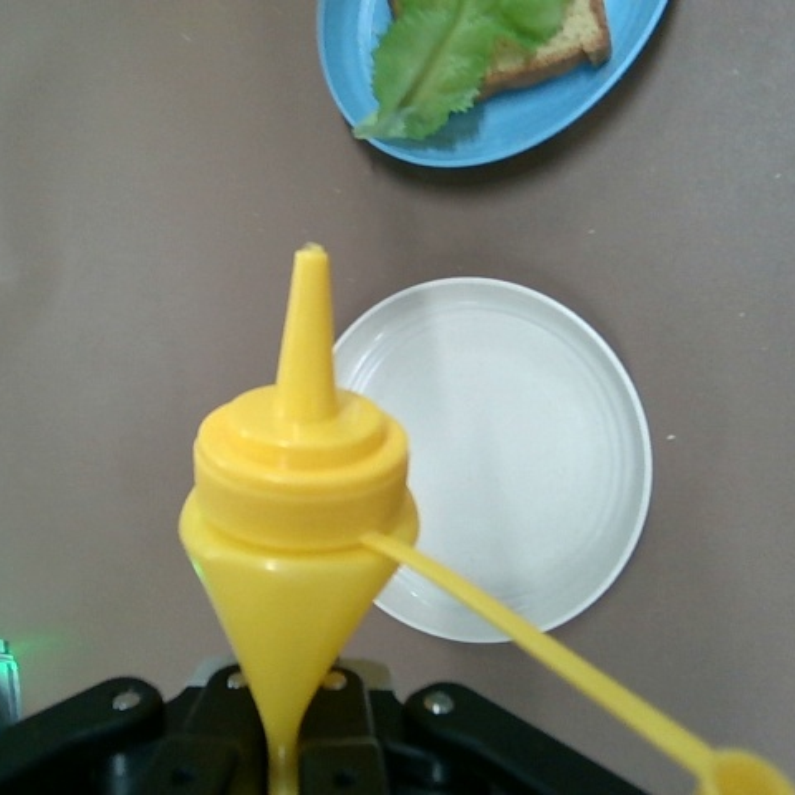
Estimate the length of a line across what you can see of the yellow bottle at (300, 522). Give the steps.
True size ≈ 3.7 cm
Endpoints: (194, 473), (397, 568)
Size in pixels = sqrt((397 - 194)^2 + (568 - 473)^2) = 224 px
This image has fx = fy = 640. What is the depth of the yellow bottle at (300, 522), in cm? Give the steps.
Distance = focal length * true size / size in pixels = 640 * 3.7 / 224 = 10.6 cm
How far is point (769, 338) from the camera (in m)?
0.30
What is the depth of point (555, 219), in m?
0.34
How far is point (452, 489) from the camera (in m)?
0.37
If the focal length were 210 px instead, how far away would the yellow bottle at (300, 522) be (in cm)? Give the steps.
Distance = focal length * true size / size in pixels = 210 * 3.7 / 224 = 3.5 cm
